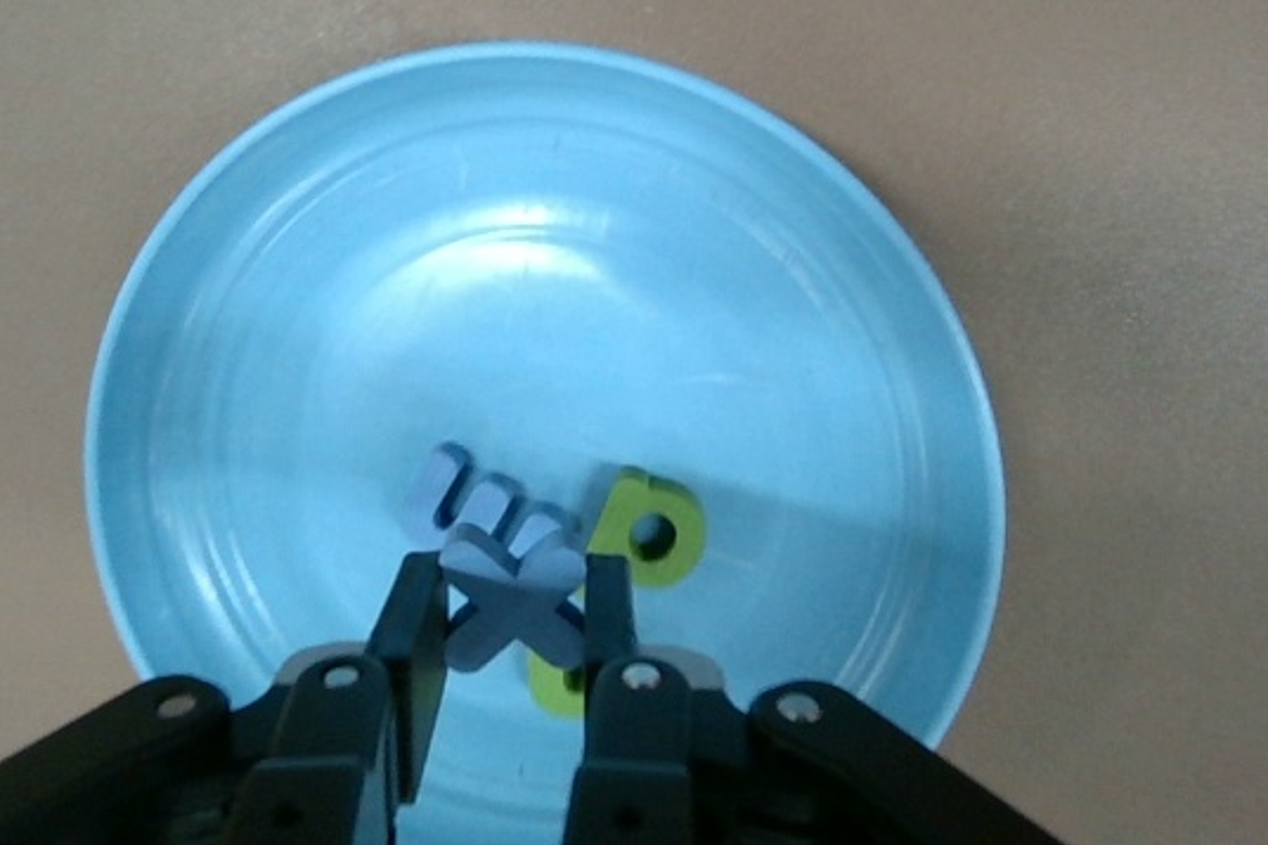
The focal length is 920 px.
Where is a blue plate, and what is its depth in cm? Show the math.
Location: (571, 261)
Opposite edges: (99, 355), (987, 407)
Size in the image = √((987 - 99)² + (407 - 355)²) = 890 px
True size ≈ 18.7 cm
Distance from the camera = focal length · true size / size in the image = 920 · 18.7 / 890 = 19.3 cm
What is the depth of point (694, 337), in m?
0.204
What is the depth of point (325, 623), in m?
0.226
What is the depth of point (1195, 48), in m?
0.188
